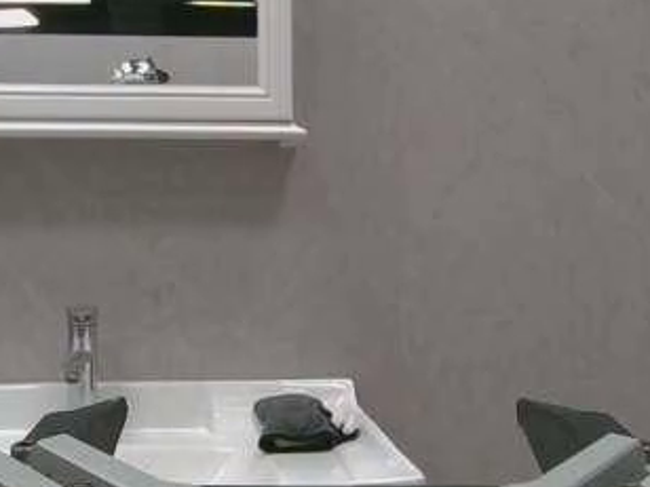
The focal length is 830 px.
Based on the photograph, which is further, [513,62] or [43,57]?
[513,62]

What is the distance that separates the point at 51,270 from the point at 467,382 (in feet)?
2.19

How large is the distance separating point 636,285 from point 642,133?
24.7cm

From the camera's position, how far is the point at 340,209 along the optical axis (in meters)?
1.29

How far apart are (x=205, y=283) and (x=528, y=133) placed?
56.6 centimetres

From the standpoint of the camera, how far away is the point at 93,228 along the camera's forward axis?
1.24 meters

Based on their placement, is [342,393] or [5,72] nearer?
[5,72]

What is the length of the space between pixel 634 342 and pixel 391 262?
41.8 centimetres

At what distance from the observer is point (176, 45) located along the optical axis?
1.18 m

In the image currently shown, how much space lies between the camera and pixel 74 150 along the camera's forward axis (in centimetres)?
123.4

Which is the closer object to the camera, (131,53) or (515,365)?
(131,53)

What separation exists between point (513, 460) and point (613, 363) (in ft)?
0.73

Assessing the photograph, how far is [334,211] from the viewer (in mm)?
1293

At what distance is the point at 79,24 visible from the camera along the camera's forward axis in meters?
1.16

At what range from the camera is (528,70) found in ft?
4.39

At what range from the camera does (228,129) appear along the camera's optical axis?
115.6 cm

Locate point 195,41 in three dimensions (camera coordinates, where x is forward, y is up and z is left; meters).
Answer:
(1.179, 0.294, 0.188)

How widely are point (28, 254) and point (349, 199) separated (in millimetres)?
497

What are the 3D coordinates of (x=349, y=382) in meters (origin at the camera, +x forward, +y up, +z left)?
(1.272, -0.212, -0.036)

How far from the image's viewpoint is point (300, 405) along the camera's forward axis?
113.9cm

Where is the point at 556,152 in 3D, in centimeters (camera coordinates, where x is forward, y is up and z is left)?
(134.3, 14.7, -37.0)
